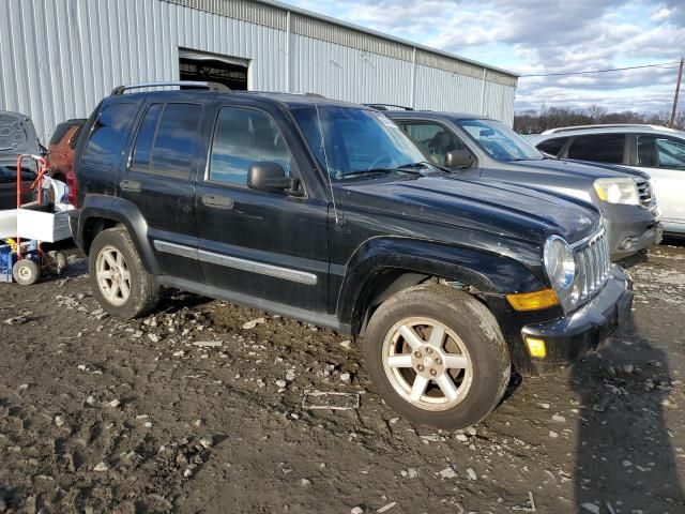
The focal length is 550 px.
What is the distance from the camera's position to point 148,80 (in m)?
13.1

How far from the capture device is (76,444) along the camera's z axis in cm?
297

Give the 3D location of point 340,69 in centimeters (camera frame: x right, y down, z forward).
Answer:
(-5, -634, 1842)

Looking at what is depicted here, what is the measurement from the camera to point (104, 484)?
2.65 metres

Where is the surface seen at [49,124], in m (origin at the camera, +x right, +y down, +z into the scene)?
(-6.20, -2.80, 11.56)

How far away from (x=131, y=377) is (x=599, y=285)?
10.5 ft

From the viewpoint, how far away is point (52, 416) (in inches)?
128

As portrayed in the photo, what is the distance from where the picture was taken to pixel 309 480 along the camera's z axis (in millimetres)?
2736

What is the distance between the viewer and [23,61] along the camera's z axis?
1083 centimetres

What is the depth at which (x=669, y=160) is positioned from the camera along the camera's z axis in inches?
321

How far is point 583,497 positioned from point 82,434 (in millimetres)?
2670

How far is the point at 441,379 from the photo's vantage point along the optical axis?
3166 millimetres

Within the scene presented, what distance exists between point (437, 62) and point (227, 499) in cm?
2351

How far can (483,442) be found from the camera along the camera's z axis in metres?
3.10

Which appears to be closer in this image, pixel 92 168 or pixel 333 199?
pixel 333 199

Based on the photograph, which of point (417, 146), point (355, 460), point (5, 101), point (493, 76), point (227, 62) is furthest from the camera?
point (493, 76)

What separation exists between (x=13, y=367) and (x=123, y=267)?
1.21m

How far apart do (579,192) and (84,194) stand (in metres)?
5.08

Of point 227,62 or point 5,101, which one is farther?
point 227,62

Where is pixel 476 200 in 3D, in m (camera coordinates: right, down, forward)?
(0.81, -0.34, 3.31)

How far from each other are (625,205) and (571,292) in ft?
12.4

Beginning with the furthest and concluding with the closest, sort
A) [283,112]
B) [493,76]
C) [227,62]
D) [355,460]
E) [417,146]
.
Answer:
1. [493,76]
2. [227,62]
3. [417,146]
4. [283,112]
5. [355,460]

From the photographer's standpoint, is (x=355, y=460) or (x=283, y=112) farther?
(x=283, y=112)
